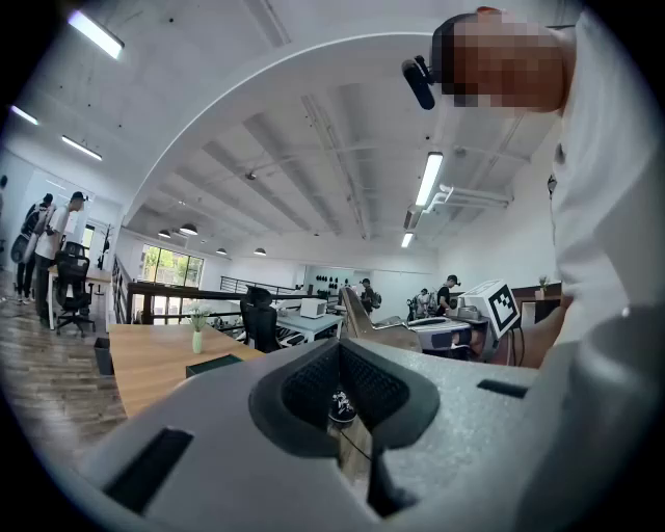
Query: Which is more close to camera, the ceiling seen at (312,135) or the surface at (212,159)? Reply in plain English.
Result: In this photo, of the ceiling seen at (312,135) and the surface at (212,159), the one closer to the camera is the ceiling seen at (312,135).
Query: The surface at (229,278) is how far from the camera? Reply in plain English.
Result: The image puts the surface at (229,278) at a depth of 5.78m.
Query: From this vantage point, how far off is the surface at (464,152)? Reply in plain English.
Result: In camera coordinates, the surface at (464,152) has a depth of 1.68m.
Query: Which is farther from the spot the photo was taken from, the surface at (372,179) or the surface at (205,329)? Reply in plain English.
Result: In this photo, of the surface at (372,179) and the surface at (205,329), the more distant one is the surface at (372,179).
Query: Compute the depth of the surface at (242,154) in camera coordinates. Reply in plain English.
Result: Along the camera's viewing axis, the surface at (242,154) is 2.71m out.
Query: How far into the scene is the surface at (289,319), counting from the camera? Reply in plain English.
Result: The camera sees the surface at (289,319) at a depth of 1.89m.
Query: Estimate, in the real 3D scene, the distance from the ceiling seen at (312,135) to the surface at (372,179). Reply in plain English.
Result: Measured point to point, the ceiling seen at (312,135) and the surface at (372,179) are 1.50m apart.
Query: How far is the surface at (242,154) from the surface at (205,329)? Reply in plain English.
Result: The surface at (242,154) and the surface at (205,329) sit about 3.50m from each other.
